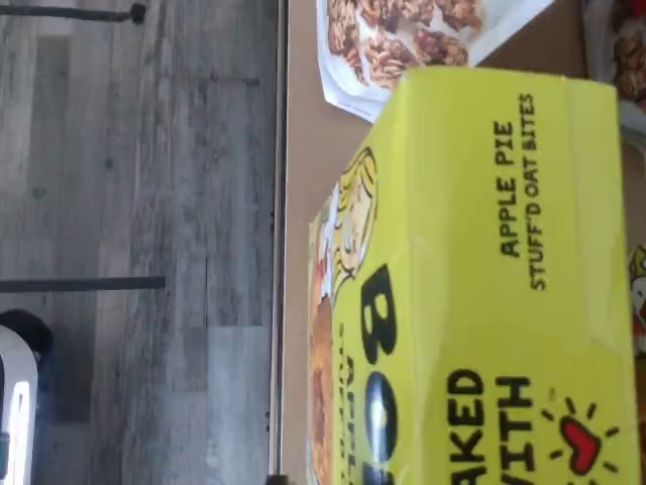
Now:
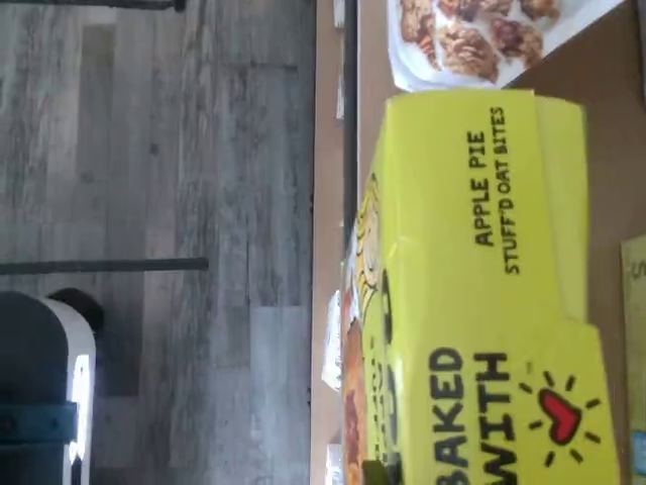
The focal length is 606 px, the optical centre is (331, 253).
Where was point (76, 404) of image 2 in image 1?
[9, 435]
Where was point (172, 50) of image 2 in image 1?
[129, 62]
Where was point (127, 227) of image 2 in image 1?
[80, 245]
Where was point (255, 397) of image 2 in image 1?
[213, 422]
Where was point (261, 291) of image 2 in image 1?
[221, 310]
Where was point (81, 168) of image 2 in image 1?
[32, 183]
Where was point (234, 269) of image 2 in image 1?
[192, 288]
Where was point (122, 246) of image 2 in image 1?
[74, 264]
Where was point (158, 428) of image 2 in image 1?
[110, 456]
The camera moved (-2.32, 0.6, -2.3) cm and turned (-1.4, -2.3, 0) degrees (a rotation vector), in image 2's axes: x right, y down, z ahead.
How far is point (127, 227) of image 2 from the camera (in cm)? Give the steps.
Match in image 1: (80, 245)
Lens distortion: small
With the camera's turn undone = (80, 245) rotated by (1.4, 2.3, 0) degrees = (108, 230)
Shift in x = 108 - 127 = -19 px
Pixels from centre = 108 - 331 = -223 px
Depth = (focal length * move right - pixels from centre * move ahead) / shift = (606 * (-2.32) - (-223) * (-2.3)) / (-19) = (-1405.92 - 512.9) / (-19) = -1918.82 / (-19) = 101.0 cm
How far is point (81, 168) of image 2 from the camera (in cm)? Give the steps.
Match in image 1: (32, 183)
Lens distortion: small
With the camera's turn undone = (32, 183) rotated by (1.4, 2.3, 0) degrees = (61, 169)
Shift in x = 61 - 81 = -20 px
Pixels from centre = 61 - 331 = -270 px
Depth = (focal length * move right - pixels from centre * move ahead) / shift = (606 * (-2.32) - (-270) * (-2.3)) / (-20) = (-1405.92 - 621) / (-20) = -2026.92 / (-20) = 101.3 cm
